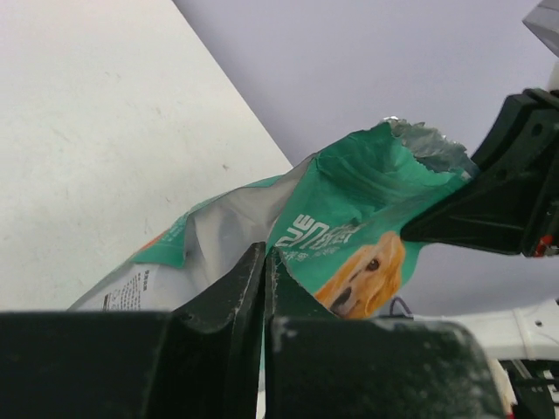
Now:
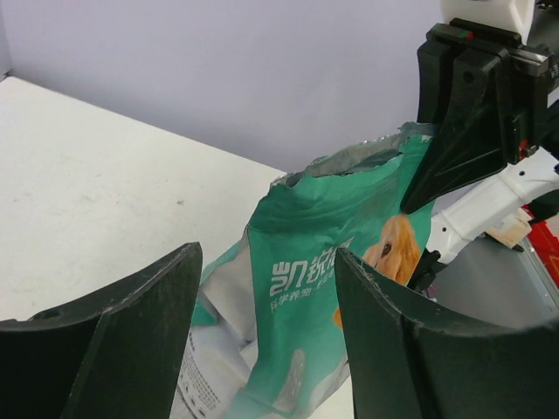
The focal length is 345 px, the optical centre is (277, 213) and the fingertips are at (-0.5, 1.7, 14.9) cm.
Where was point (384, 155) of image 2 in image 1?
[440, 164]
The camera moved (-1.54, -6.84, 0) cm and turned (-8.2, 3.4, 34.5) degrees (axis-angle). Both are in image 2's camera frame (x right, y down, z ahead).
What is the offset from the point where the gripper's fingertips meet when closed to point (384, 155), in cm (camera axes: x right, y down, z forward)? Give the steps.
Match in image 1: (440, 164)
Lens distortion: small
Without the rotation = (440, 164) rotated by (8.2, -3.4, -34.5) degrees = (352, 35)
Parallax in y = 35 - 155 = -120 px
Pixels from centre = 35 - 213 = -178 px
Depth = (focal length * move down - pixels from centre * move ahead) / parallax = (345 * (-6.84) - (-178) * 0) / (-120) = (-2359.8 - 0) / (-120) = -2359.8 / (-120) = 19.7 cm
Right of the camera = (x - centre x) * depth / focal length = (384 - 277) * 19.7 / 345 = 6.1 cm
Down from the camera = (y - centre y) * depth / focal length = (155 - 213) * 19.7 / 345 = -3.3 cm
Offset = (right, down, depth) - fingertips = (6.1, -3.3, 19.7) - (-0.5, 1.7, 14.9) = (6.6, -5.0, 4.8) cm
Is that point where the fingertips would close? no
